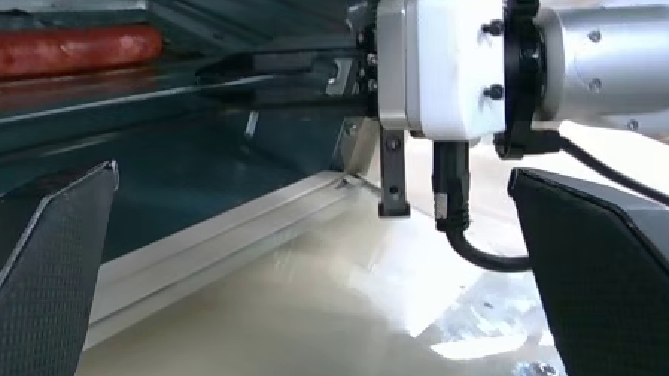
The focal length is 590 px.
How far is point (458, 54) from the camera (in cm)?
21.1
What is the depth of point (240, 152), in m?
0.404
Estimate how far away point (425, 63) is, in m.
0.216
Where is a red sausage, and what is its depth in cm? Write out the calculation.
Position in the image: (51, 51)
Opposite edges: (54, 29), (56, 75)
Size in pixels = sqrt((56 - 54)^2 + (75 - 29)^2) = 46 px
Real size: about 2.5 cm
Depth = focal length * real size / size in pixels = 590 * 2.5 / 46 = 32.1 cm
